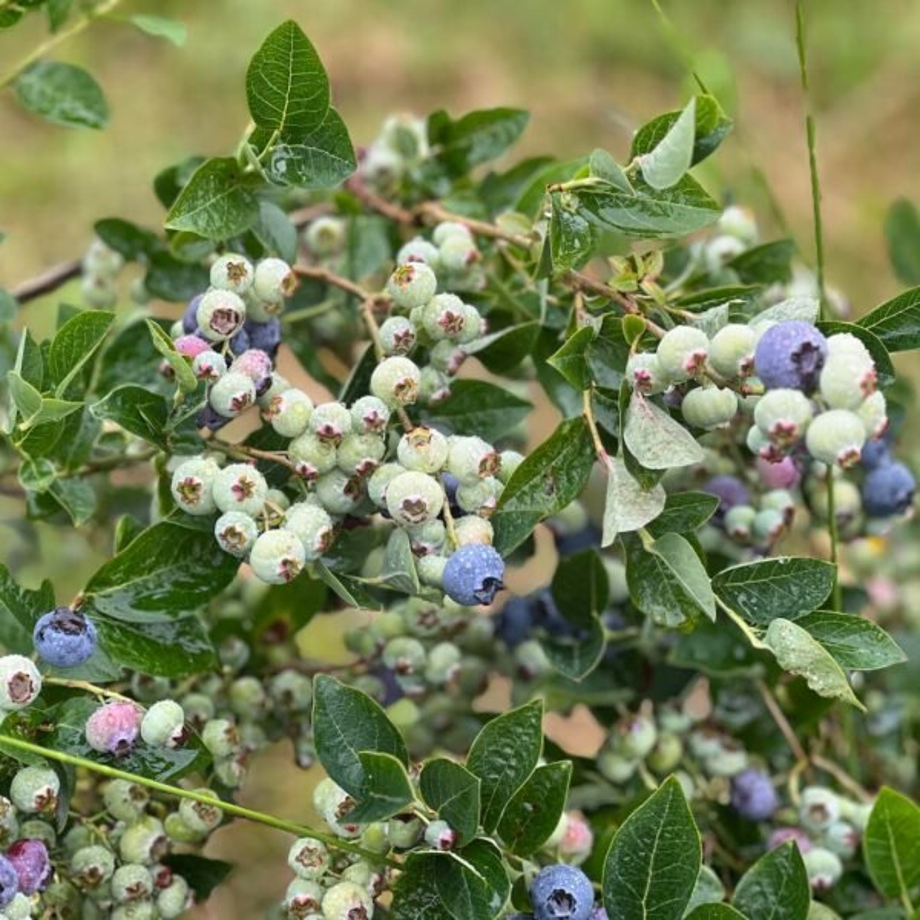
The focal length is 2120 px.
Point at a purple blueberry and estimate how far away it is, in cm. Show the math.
Position in the image: (790, 356)
Edge pixels: (761, 379), (819, 333)
Apparent size = √((819 − 761)² + (379 − 333)²) = 74 px
Real size ≈ 1.3 cm
Distance from the camera = focal length × real size / apparent size = 2120 × 1.3 / 74 = 37.2 cm
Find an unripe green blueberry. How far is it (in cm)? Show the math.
Position in the image: (683, 353)
Edge pixels: (666, 379), (696, 330)
Apparent size = √((696 − 666)² + (379 − 330)²) = 57 px
Real size ≈ 1.1 cm
Distance from the camera = focal length × real size / apparent size = 2120 × 1.1 / 57 = 40.9 cm
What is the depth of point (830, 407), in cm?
38.4
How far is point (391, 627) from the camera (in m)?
0.51
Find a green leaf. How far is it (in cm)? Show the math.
Position in the image: (161, 574)
Edge pixels: (86, 595), (232, 557)
Apparent size = √((232 − 86)² + (595 − 557)²) = 151 px
Real size ≈ 3.2 cm
Distance from the camera = focal length × real size / apparent size = 2120 × 3.2 / 151 = 44.9 cm
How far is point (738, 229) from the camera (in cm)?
55.8
